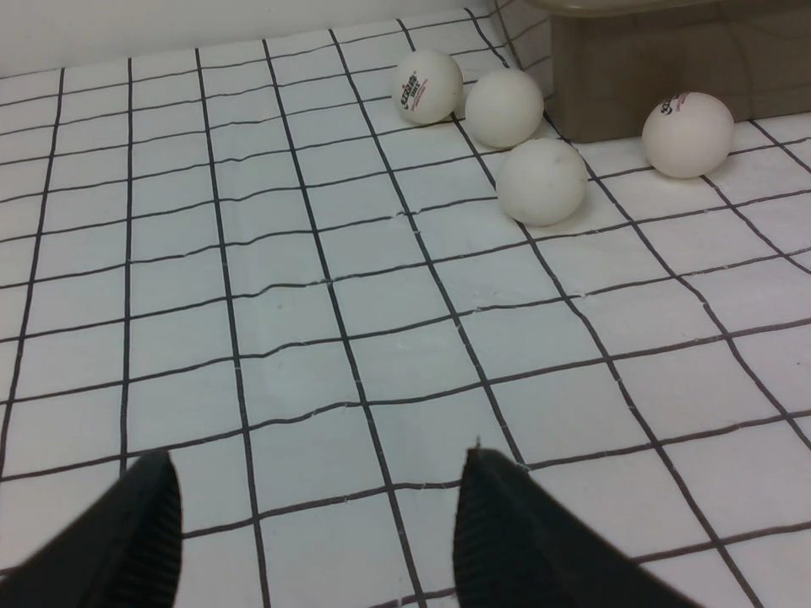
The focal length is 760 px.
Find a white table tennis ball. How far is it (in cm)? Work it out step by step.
Pixel: (690, 121)
Endpoints: (688, 93), (688, 177)
Span in pixels = 177 - 93 = 84 px
Real span ≈ 3.9 cm
Distance from the camera = focal length · real span / span in pixels = 760 · 3.9 / 84 = 35.3 cm
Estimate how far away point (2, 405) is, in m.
0.32
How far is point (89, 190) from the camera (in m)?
0.43
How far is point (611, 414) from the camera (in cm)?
28.1
